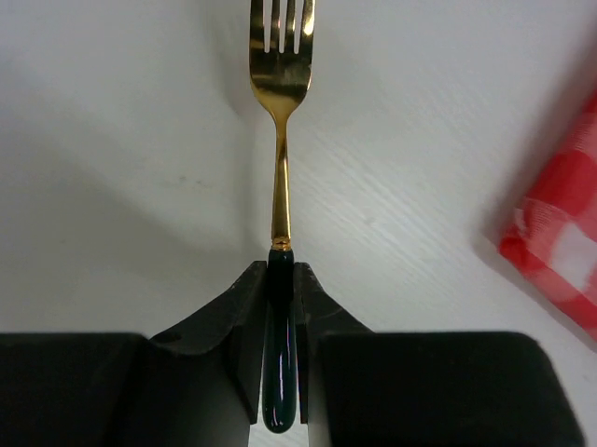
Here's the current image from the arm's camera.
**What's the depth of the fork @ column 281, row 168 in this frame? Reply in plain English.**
The fork @ column 281, row 168 sits about 14.6 cm away.

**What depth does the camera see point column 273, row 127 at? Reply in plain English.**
Looks like 16.4 cm.

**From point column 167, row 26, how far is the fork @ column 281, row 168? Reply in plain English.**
It comes to 7.5 cm.

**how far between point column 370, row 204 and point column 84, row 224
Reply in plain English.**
About 12.9 cm, straight-line.

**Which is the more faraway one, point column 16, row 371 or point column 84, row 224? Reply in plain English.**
Point column 84, row 224 lies farther out.

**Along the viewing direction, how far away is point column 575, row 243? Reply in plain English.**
Estimated at 18.7 cm.

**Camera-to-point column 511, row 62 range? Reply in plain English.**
It's about 18.9 cm away.

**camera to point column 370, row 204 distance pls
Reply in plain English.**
That's 18.1 cm.

